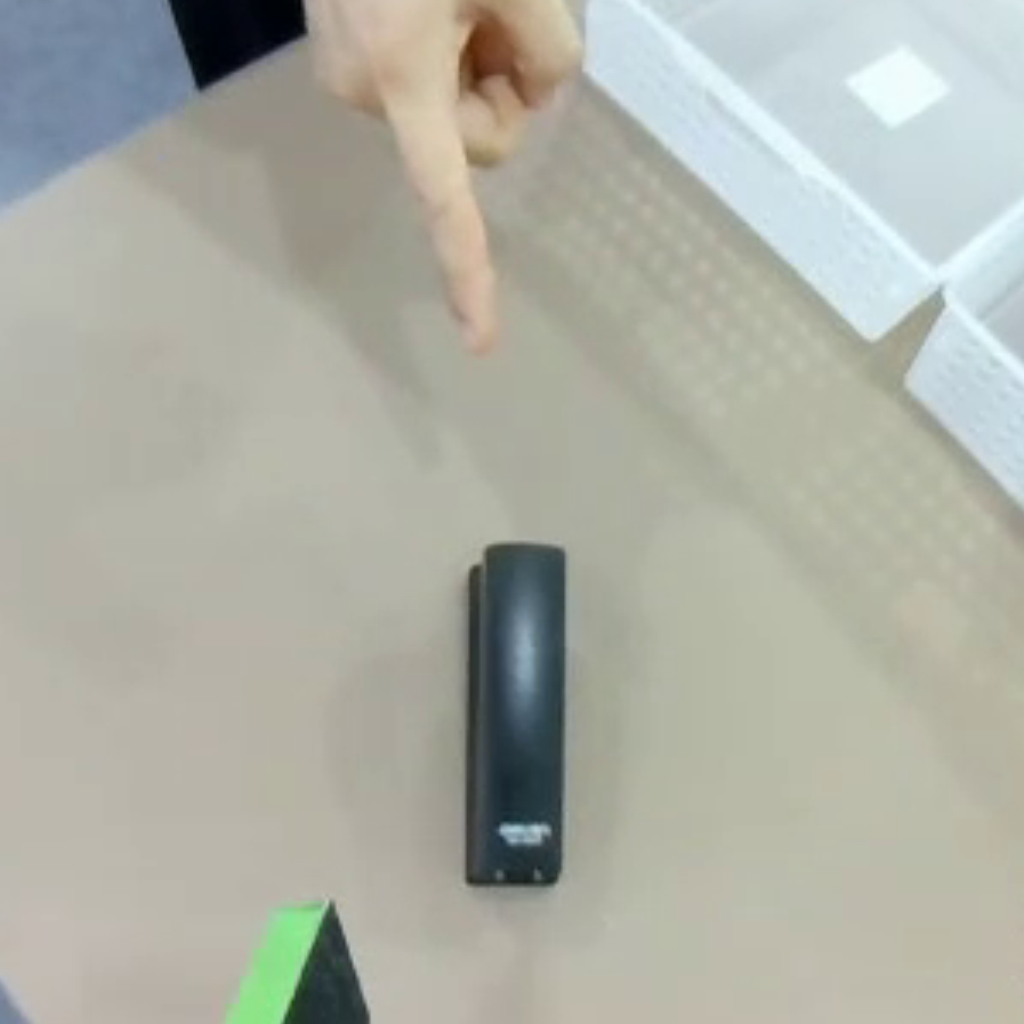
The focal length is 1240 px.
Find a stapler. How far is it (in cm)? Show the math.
Pixel: (518, 710)
Endpoints: (515, 542), (515, 885)
Apparent size = 885 - 542 = 343 px
Actual size: about 11.5 cm
Depth = focal length * actual size / apparent size = 1240 * 11.5 / 343 = 41.6 cm
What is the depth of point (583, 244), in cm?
53.2
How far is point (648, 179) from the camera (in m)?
0.550
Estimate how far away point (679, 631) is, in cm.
47.7
